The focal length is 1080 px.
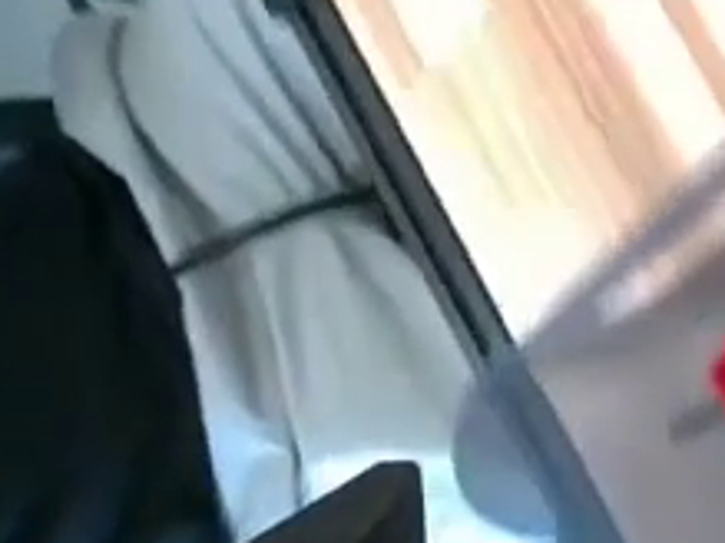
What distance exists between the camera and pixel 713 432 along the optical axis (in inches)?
10.27

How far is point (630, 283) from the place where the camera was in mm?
272

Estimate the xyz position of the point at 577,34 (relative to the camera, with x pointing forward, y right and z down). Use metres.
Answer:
(0.265, 0.054, -0.059)

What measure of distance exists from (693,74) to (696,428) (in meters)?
0.090

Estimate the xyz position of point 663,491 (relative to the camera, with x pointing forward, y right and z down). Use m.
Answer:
(0.279, 0.082, 0.060)

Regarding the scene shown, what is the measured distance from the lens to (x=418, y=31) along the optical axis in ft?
1.018

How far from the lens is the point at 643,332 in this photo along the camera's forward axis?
0.890 feet

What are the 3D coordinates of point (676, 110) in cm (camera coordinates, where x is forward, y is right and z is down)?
(24.7, 7.5, -3.8)

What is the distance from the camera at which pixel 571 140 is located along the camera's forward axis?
0.275 meters

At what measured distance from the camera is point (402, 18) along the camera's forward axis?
1.033ft

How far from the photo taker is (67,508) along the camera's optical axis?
568 millimetres

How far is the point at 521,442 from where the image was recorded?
0.318 metres

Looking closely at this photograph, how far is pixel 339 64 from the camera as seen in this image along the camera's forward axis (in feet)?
1.113
